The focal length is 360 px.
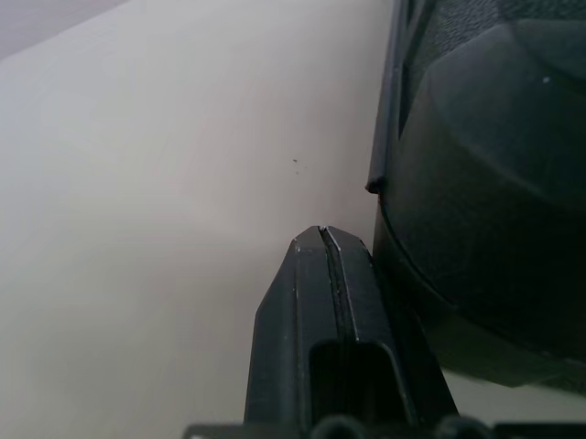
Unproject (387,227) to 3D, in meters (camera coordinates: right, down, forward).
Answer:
(0.018, 0.001, 0.068)

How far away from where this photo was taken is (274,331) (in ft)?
0.197

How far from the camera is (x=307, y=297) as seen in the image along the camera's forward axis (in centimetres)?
6.3

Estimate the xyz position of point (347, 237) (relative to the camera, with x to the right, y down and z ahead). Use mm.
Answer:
(12, 4, 82)

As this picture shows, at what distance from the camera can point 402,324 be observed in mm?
62

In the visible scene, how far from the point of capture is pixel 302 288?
65 millimetres

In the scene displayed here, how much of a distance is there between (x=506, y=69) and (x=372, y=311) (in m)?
0.043

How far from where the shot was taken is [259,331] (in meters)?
0.062

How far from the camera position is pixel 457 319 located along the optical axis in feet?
0.203

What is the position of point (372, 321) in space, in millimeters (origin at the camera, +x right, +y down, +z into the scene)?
(13, 17, 61)

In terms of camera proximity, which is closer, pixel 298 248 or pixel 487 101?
pixel 487 101

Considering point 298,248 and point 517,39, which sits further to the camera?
point 298,248

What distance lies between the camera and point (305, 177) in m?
0.122

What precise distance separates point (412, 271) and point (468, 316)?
1.2 cm

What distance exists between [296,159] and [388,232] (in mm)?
67

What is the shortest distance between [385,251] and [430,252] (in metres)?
0.012

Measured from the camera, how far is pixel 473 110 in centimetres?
5.5

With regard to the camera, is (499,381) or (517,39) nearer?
(517,39)

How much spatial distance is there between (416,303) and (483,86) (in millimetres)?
39

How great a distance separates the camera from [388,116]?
81mm
